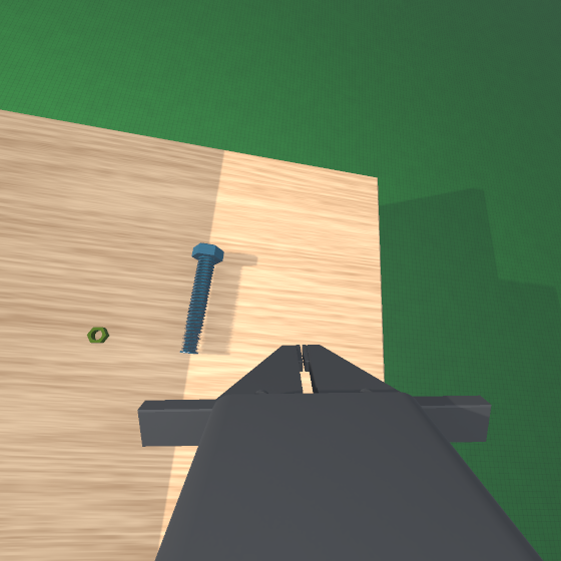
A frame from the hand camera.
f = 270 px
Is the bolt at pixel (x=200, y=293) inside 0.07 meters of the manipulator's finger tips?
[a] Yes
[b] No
b
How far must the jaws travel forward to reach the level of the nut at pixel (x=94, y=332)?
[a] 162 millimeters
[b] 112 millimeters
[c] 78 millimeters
c
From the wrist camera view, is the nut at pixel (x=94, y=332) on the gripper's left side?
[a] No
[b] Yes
b
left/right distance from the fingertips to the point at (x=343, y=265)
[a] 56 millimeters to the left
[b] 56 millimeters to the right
b
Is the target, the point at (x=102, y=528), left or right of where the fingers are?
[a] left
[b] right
a
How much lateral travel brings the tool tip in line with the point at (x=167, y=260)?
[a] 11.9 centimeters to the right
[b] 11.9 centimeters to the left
b
